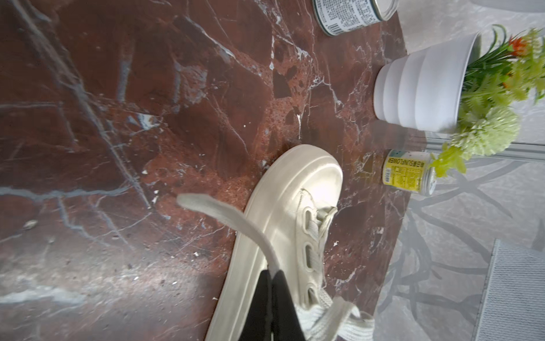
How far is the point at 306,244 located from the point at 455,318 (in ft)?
2.244

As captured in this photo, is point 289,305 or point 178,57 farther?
point 178,57

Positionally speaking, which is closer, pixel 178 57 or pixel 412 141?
pixel 178 57

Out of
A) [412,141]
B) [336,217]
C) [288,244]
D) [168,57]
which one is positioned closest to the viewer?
[168,57]

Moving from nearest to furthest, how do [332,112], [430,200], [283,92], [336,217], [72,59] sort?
[72,59], [283,92], [332,112], [336,217], [430,200]

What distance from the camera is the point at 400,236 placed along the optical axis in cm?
69.2

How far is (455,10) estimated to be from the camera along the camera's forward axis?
0.352 meters

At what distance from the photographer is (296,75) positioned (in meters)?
0.216

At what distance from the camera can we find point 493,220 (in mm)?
565

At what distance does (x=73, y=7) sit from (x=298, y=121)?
18.8 cm

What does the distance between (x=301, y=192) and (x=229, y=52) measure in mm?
130

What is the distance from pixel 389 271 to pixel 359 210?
0.436 m

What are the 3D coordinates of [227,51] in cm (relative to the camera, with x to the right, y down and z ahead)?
(-3.7, -9.1, 16.1)

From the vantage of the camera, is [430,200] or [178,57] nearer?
[178,57]

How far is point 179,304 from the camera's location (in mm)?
173

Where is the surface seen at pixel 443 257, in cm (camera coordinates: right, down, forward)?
(52.7, 25.0, 60.5)

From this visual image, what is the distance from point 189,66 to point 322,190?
0.156m

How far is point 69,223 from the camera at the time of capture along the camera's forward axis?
11.7cm

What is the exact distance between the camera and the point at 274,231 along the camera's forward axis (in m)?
0.178

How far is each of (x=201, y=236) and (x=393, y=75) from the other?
0.349 meters

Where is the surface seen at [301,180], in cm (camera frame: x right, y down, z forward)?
(2.8, 0.9, 18.6)

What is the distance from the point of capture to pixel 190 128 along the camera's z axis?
152 mm

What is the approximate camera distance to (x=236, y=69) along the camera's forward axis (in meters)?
0.168
